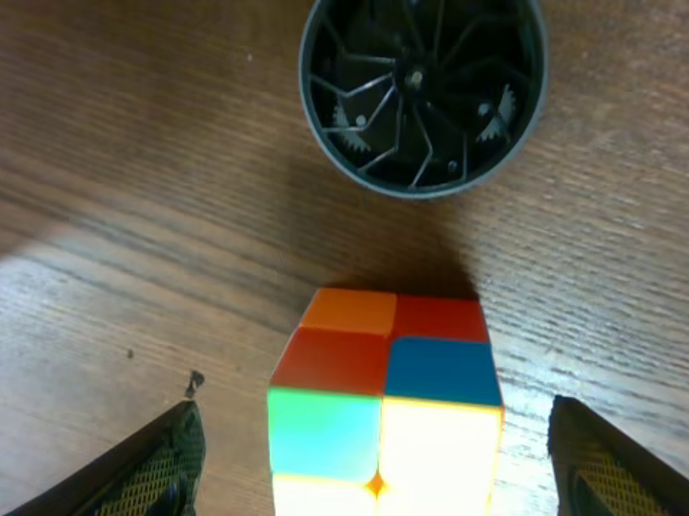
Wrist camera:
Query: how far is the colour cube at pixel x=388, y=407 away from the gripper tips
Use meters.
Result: 0.008 m
